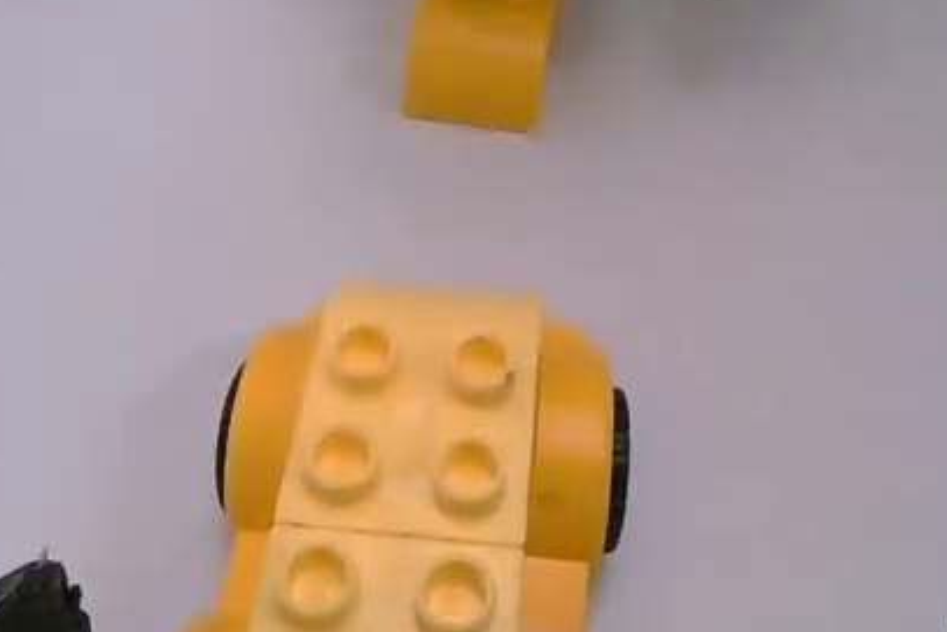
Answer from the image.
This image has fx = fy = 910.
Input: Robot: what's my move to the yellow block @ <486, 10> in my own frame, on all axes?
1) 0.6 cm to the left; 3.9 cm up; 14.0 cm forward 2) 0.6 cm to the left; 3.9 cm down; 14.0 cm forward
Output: 1
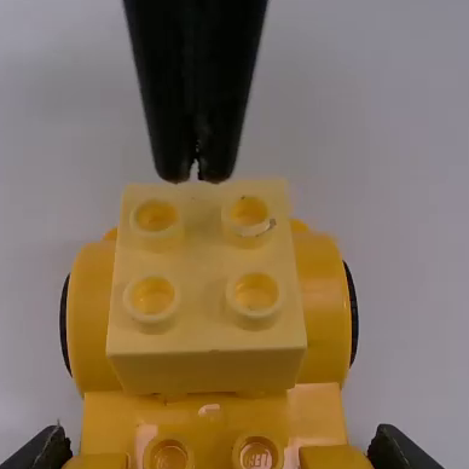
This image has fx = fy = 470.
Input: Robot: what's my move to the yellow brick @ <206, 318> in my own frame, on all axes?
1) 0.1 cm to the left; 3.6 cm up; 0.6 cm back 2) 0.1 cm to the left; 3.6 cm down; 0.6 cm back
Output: 1
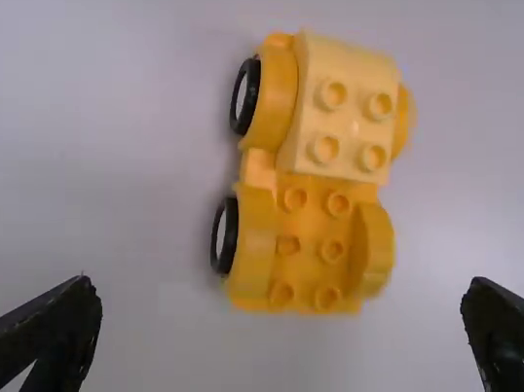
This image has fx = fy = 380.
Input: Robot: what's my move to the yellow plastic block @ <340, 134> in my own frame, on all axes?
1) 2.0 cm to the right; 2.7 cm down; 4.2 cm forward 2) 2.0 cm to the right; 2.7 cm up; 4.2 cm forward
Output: 2
